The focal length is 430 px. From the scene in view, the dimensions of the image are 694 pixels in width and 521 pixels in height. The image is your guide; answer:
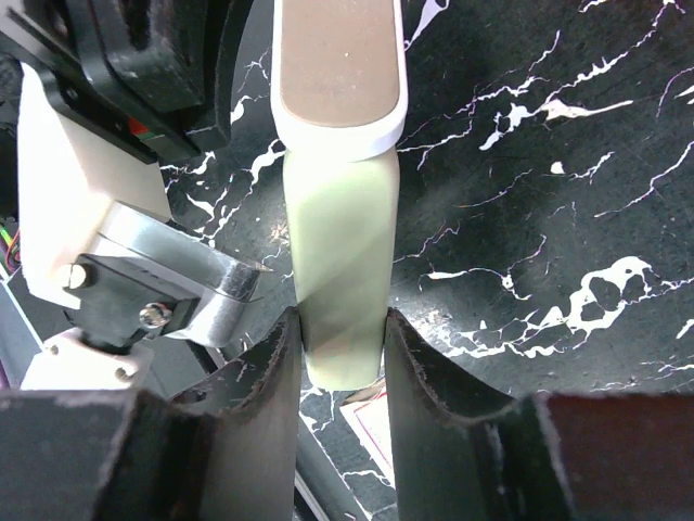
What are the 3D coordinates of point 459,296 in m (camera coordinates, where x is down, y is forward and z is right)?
(0.016, 0.220, 0.056)

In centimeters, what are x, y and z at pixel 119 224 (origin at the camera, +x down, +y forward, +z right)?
(-1.0, 10.0, -5.5)

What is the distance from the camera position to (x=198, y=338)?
0.104 m

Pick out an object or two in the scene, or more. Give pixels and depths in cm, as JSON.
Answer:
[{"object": "stapler", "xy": [336, 216], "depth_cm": 10.3}]

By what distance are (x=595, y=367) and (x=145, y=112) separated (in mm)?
213

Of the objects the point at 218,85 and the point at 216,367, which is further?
the point at 216,367

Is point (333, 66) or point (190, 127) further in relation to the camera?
point (190, 127)

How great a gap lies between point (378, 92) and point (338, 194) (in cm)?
2.4

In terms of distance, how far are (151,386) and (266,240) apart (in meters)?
0.144

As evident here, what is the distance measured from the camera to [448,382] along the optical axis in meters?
0.085

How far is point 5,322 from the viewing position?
34.6 cm

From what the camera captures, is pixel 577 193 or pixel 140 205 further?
pixel 577 193

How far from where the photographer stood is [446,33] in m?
0.203

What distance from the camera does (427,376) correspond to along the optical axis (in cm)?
8.7

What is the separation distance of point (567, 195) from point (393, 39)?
14.0 cm

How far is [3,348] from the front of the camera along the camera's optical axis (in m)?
0.352

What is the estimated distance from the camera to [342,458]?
259mm

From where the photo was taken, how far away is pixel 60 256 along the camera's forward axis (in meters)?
0.094
